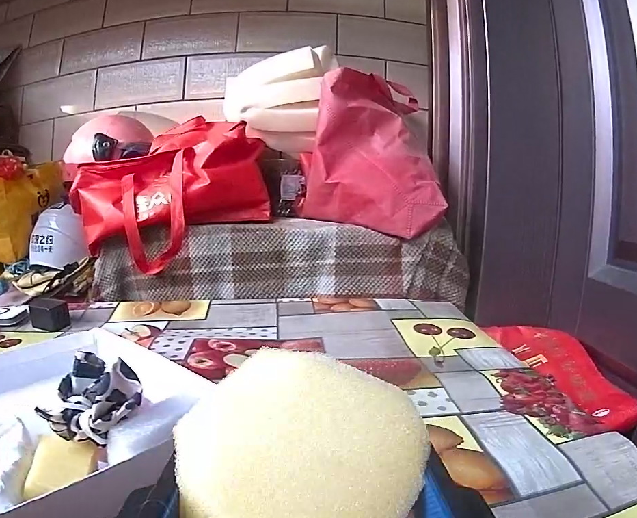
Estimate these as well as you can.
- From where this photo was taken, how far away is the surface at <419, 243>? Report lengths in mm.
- The camera sees the surface at <419, 243> at a depth of 748 millimeters.
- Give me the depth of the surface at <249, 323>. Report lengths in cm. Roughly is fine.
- The surface at <249, 323> appears at a camera distance of 58 centimeters.
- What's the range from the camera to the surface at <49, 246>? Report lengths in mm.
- Relative to the camera, the surface at <49, 246> sits at a depth of 843 millimeters.
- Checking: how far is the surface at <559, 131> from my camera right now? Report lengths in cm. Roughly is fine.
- The depth of the surface at <559, 131> is 76 centimeters.
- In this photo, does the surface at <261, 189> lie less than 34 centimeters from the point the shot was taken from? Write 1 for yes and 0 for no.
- 0
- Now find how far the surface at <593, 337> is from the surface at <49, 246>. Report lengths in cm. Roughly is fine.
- The direct distance between the surface at <49, 246> and the surface at <593, 337> works out to 116 centimeters.
